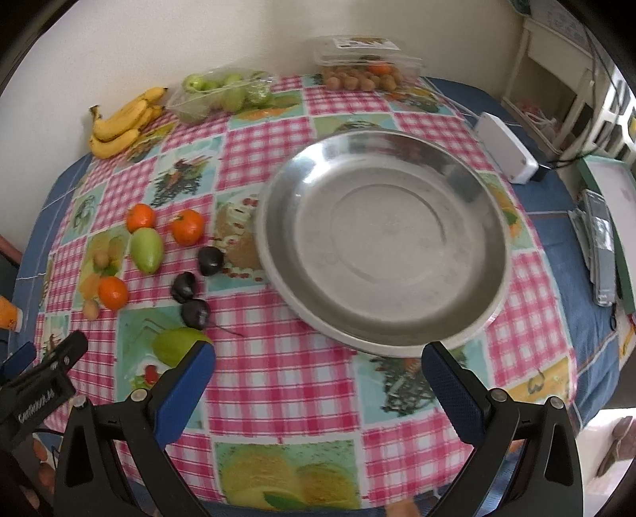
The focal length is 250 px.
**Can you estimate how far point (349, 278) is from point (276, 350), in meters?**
They're about 0.083 m apart.

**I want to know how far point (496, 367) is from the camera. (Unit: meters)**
0.156 m or so.

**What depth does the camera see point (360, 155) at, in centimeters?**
About 24.1 cm.

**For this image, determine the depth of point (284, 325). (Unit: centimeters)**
Estimated at 18.8 cm.

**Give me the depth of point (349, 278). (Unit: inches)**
The depth is 7.9 in.

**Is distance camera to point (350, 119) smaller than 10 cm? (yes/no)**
No

